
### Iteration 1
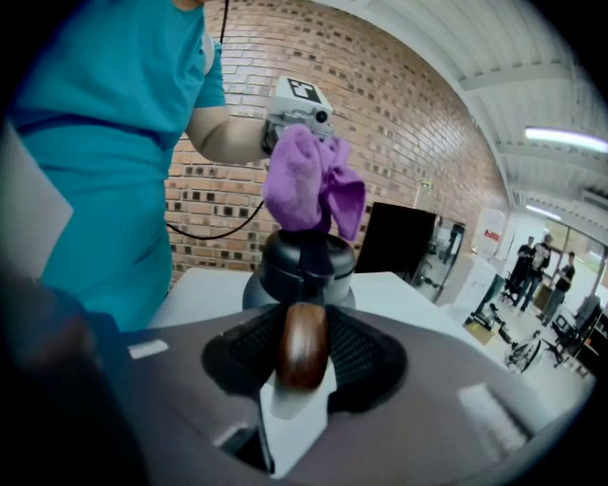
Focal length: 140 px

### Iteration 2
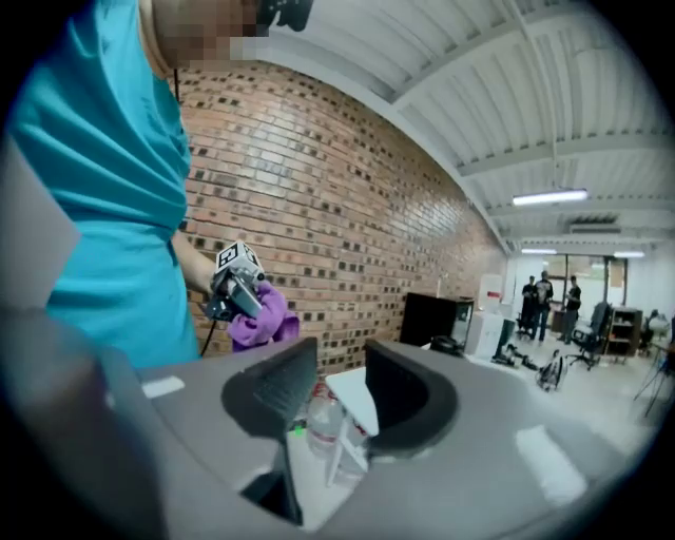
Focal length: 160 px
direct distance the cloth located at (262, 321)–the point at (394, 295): 108 cm
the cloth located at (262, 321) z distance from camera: 20 cm
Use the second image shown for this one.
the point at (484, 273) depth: 237 cm
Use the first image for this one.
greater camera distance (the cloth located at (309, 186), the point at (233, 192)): the point at (233, 192)
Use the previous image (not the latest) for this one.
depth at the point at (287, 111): 14 cm
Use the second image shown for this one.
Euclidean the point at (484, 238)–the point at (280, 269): 338 cm
